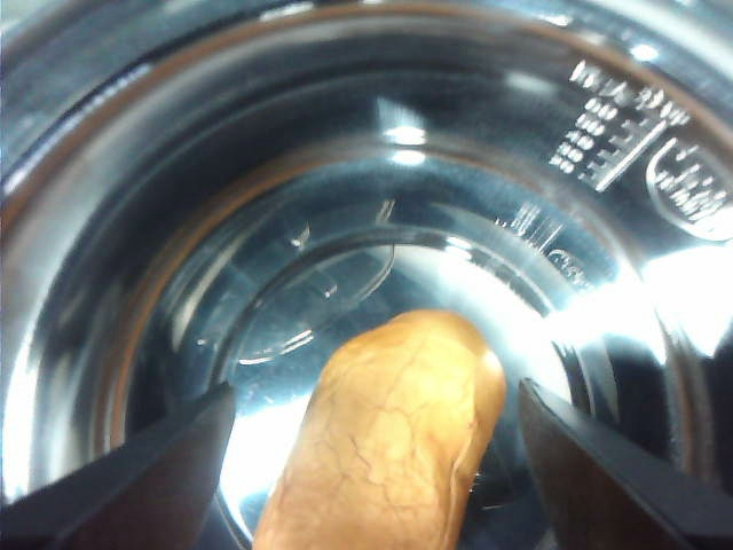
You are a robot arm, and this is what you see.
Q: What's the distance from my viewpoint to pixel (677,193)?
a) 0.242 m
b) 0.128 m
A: b
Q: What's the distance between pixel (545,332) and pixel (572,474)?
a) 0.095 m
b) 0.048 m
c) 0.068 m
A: a
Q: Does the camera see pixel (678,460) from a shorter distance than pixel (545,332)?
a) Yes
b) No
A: a
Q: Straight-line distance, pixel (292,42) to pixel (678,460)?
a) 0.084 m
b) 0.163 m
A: b
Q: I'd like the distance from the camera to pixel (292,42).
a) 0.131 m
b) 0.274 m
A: a
